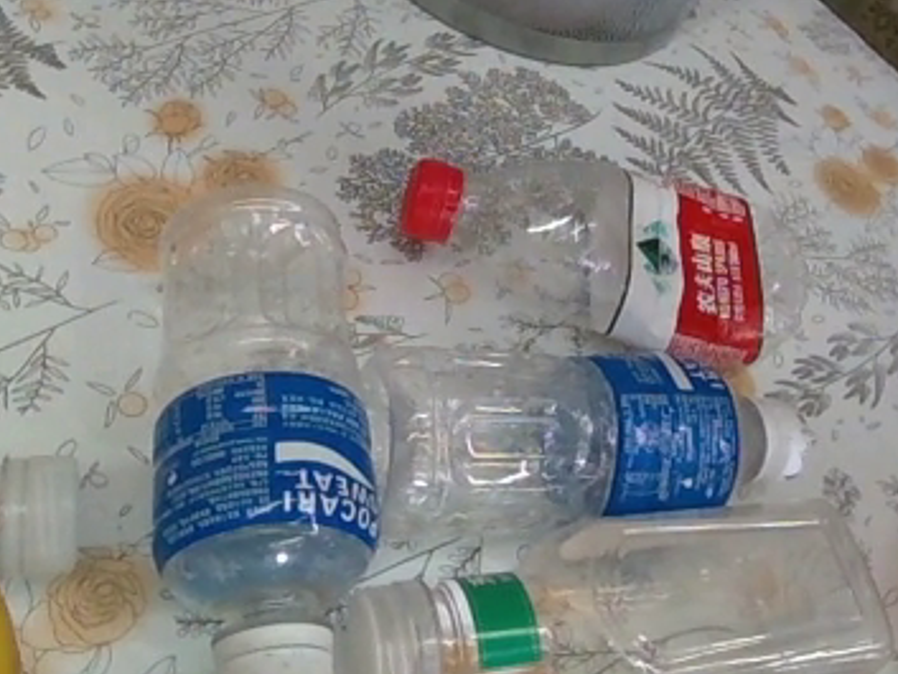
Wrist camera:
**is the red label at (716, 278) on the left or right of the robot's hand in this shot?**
right

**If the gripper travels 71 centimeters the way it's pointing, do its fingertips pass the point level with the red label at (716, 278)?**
yes

